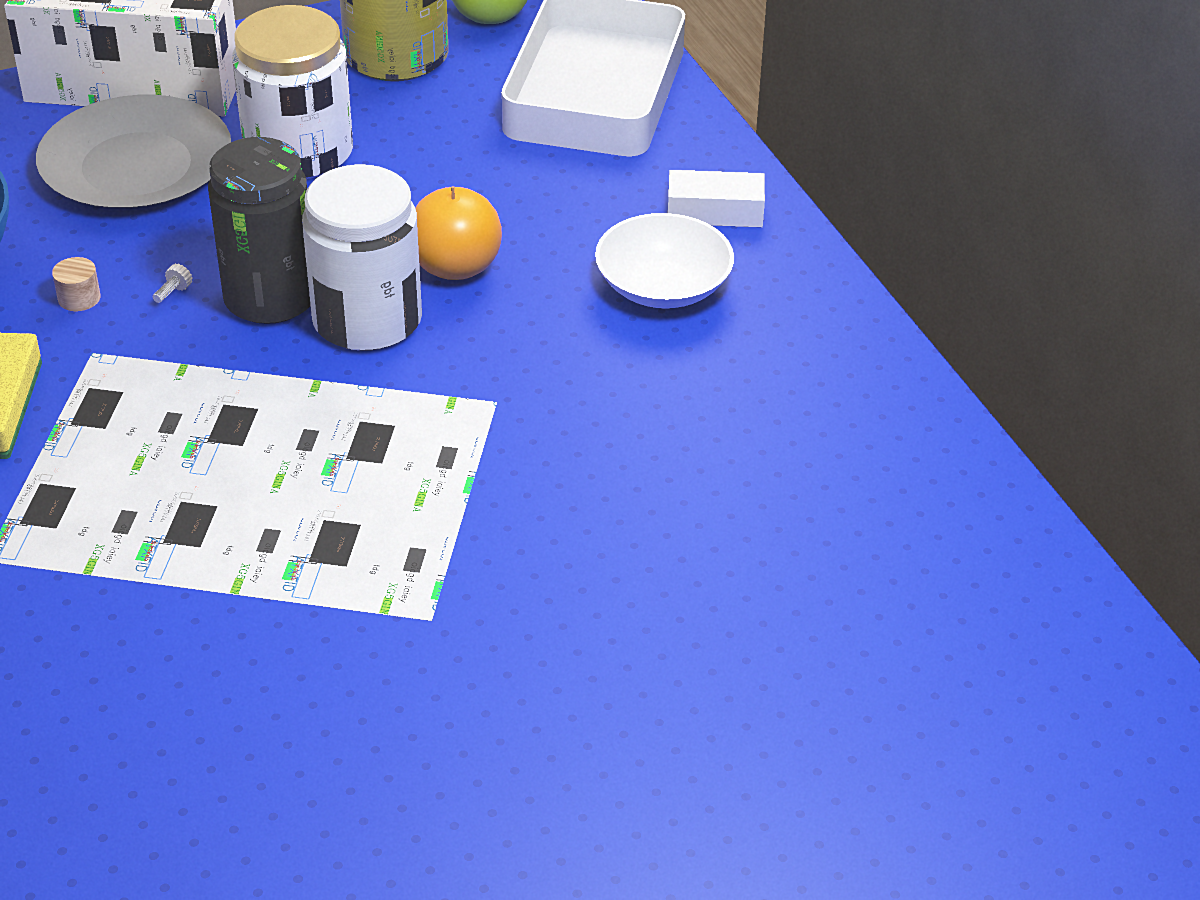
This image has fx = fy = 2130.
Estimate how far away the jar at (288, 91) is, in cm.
163.6
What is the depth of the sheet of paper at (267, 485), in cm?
146.8
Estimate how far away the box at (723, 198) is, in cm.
164.2
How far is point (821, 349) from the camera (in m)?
1.548
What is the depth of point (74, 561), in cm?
138.4
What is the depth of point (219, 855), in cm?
121.8
